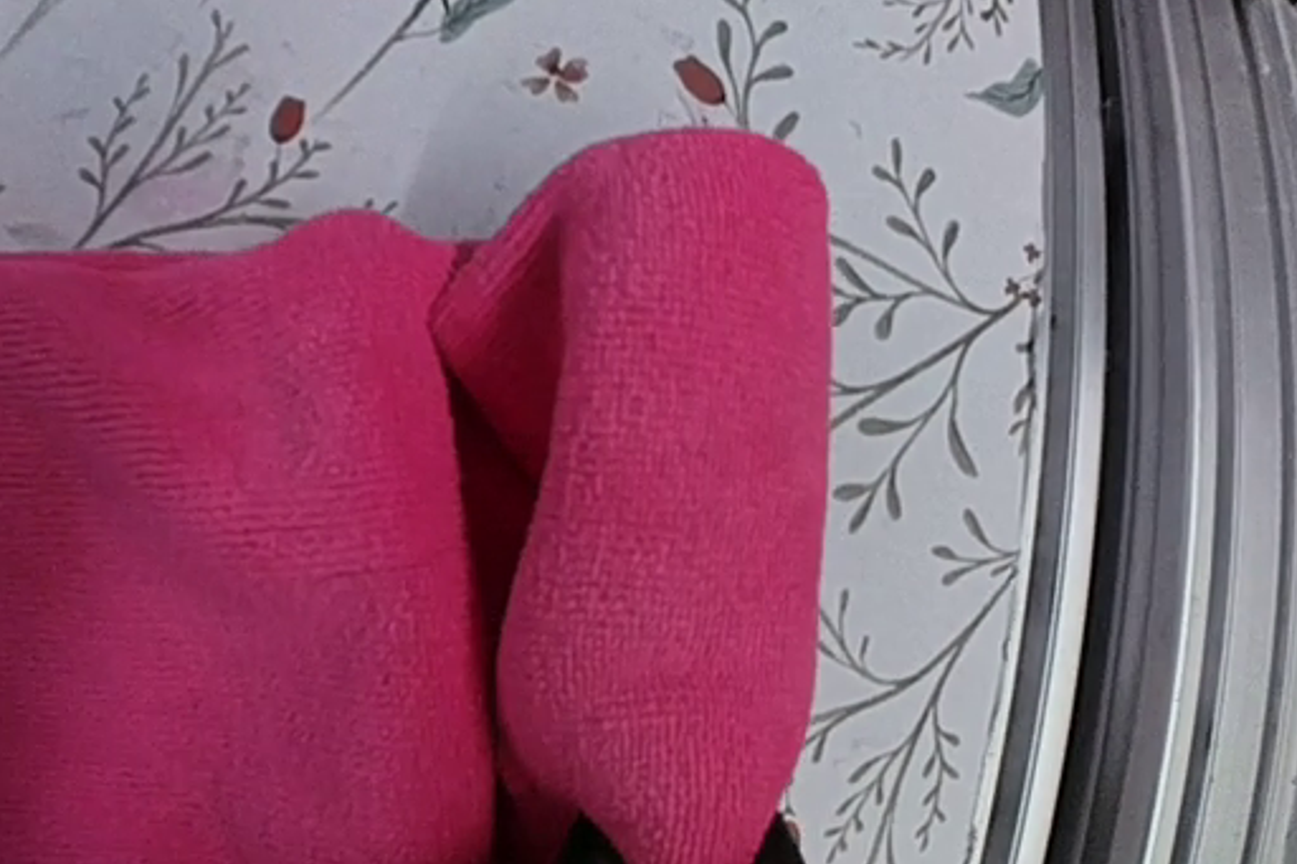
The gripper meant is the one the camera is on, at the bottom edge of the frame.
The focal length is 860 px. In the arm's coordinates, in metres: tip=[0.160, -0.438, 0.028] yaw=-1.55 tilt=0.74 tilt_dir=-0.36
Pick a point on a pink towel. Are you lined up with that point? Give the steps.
Pink towel: at (333, 558)
Spot straight below the gripper: (679, 843)
Offset right in the image ≈ -0.039 m
Offset up in the image ≈ 0.034 m
Image right, in the arm's axes = (cos(yaw), sin(yaw)) = (cos(-1.55), sin(-1.55)) = (0.021, -1.000)
Image up, in the arm's axes = (-sin(yaw), cos(yaw)) = (1.000, 0.021)
Move = offset right × image right + offset up × image up = -0.039 × (0.021, -1.000) + 0.034 × (1.000, 0.021) = (0.033, 0.040) m
Target = tip + move = (0.160, -0.438) + (0.033, 0.040) = (0.193, -0.398) m
Distance to move = √(0.033² + 0.040²) = 0.052 m
Lined up (within 0.02 m)? 0.052 ≥ 0.02, so no
